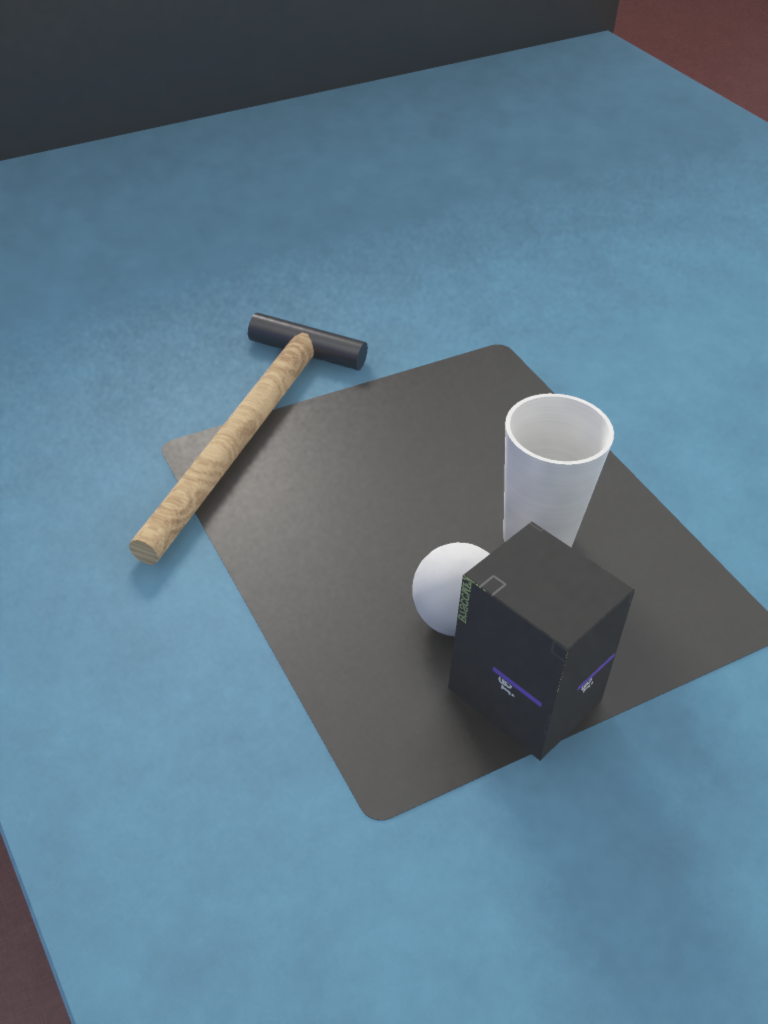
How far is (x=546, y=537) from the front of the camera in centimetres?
69.9

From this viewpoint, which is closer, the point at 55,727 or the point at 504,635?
the point at 504,635

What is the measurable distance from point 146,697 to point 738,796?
0.40m

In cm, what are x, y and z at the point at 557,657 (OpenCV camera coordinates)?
(10.2, 8.6, 64.7)

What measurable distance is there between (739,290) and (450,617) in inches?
22.70

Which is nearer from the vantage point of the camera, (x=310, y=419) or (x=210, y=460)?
(x=210, y=460)

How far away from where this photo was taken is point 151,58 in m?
1.27

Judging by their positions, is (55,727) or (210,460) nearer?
(55,727)

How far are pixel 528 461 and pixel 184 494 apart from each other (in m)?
0.27

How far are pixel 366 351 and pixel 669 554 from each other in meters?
0.34

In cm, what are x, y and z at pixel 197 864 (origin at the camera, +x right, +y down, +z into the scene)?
(-11.3, 21.3, 66.1)

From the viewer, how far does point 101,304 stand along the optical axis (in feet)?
3.50

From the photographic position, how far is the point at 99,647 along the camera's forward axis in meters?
0.77

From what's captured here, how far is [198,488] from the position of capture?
0.86 meters

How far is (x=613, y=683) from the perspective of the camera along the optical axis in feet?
2.52

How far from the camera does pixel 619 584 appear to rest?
26.50 inches

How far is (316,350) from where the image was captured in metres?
1.00
